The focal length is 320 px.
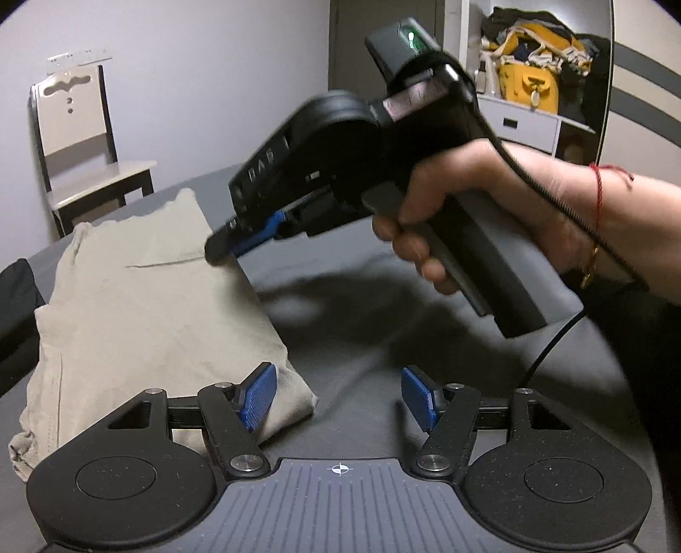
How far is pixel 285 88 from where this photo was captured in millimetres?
1856

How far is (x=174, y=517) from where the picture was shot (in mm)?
41

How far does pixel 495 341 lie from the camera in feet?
0.754

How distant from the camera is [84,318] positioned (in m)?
0.203

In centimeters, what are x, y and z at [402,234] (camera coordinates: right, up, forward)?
(3.4, 3.3, 17.1)

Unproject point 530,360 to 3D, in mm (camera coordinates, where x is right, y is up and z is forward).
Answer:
(146, -51, 213)

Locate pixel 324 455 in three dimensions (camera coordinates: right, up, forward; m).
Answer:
(-0.009, -0.087, 0.158)

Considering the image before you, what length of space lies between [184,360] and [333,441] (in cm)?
10.7

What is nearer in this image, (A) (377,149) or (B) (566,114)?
(A) (377,149)

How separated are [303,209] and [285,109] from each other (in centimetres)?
216.8

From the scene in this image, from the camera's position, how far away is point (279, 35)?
1567 millimetres

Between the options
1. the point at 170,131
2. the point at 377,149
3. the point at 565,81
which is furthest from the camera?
the point at 170,131

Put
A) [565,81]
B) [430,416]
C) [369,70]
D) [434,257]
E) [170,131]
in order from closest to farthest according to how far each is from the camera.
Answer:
[430,416] → [434,257] → [565,81] → [170,131] → [369,70]

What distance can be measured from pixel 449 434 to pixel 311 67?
2.559m

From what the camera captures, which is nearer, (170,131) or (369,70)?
(170,131)

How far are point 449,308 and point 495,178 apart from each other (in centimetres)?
15.0

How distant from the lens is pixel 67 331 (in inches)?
7.35

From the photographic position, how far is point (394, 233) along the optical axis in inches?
6.87

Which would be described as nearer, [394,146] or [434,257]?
[394,146]

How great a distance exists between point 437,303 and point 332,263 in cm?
10.8

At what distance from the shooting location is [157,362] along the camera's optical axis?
0.598ft

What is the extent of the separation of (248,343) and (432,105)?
170mm

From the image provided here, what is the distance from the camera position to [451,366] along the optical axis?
0.211 metres
